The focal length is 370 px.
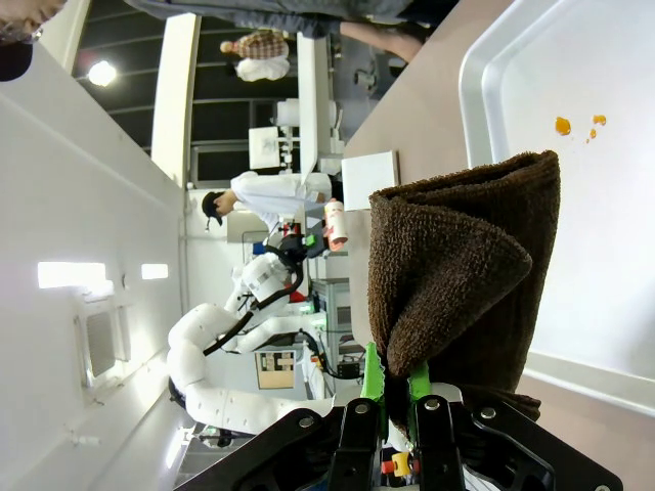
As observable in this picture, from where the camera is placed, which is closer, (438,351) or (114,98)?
(438,351)

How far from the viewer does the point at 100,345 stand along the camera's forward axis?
260.7cm

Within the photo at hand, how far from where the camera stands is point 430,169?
1.813 feet

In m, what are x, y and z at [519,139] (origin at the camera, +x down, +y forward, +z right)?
(-0.121, 0.336, 0.203)

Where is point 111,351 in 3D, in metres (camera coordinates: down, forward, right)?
(0.808, 2.783, -1.803)

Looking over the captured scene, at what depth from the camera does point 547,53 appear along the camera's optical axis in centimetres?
26.9

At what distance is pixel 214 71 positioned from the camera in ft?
16.779

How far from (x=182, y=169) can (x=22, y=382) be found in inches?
156.52

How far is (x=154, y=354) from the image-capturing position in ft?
12.754

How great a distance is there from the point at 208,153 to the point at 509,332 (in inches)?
217.96

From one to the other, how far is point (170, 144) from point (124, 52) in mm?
1811

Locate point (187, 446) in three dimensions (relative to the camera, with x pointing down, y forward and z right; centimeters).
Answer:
(243.9, 417.8, -172.5)

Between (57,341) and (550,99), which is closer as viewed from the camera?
(550,99)

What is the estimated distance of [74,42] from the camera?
3.561 m

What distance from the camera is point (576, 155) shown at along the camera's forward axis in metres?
0.260

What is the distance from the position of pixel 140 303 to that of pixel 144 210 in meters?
1.078

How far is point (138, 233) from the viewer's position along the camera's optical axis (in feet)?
12.137

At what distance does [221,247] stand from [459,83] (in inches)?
198.80

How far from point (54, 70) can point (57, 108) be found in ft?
0.932

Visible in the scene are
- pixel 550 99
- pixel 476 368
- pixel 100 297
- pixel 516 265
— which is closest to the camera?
pixel 516 265

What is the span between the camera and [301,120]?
2.056m

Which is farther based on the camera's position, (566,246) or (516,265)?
(566,246)

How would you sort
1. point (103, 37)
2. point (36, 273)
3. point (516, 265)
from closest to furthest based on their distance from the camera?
point (516, 265), point (36, 273), point (103, 37)
